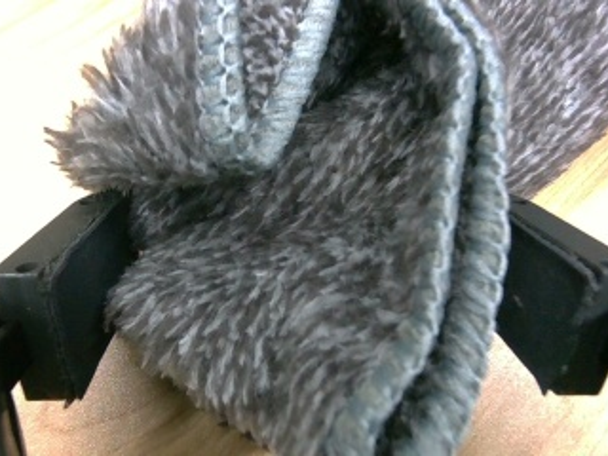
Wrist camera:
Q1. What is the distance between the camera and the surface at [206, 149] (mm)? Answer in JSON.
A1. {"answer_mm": 62}

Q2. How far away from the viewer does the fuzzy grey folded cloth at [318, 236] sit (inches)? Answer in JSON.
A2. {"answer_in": 2.7}

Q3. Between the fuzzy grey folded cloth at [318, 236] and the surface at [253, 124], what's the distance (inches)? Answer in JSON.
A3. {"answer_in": 0.8}

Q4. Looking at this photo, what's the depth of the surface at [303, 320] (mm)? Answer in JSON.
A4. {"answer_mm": 61}

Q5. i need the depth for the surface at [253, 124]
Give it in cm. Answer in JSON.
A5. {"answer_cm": 6.2}

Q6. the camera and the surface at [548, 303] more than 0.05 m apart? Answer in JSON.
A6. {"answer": true}

